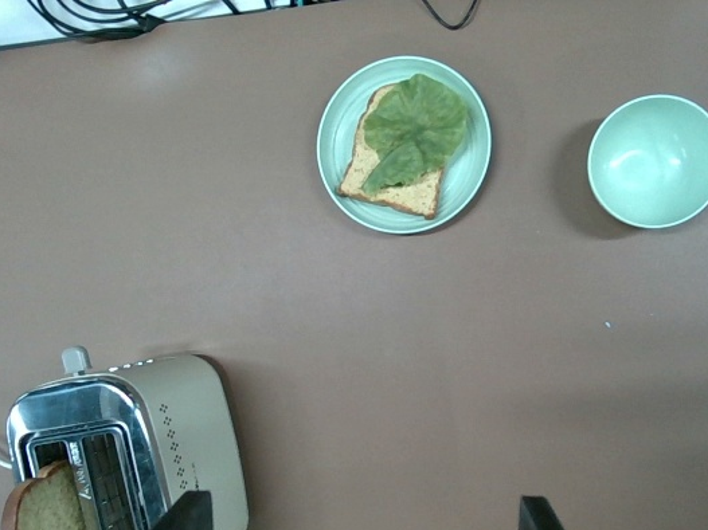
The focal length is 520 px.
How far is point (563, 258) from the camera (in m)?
0.595
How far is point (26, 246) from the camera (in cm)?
67.6
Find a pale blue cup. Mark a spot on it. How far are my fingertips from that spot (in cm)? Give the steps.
Where the fingertips would meet: at (366, 524), depth ≈ 16.4 cm
Pale blue cup: at (656, 164), depth ≈ 56.3 cm
Forward = object depth - fingertip depth = 56.3 - 16.4 = 39.9 cm
Right of the fingertips ≈ 29.0 cm
Down from the fingertips ≈ -24.1 cm
Distance = √(forward² + right² + down²) = √(39.9² + 29.0² + (-24.1)²) = 54.9 cm
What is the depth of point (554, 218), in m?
0.593
